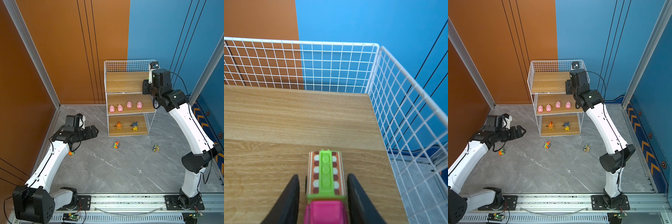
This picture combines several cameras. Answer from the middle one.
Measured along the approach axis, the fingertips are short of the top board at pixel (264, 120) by 7.4 cm.
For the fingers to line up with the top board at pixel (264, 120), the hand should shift 7.1 cm left.
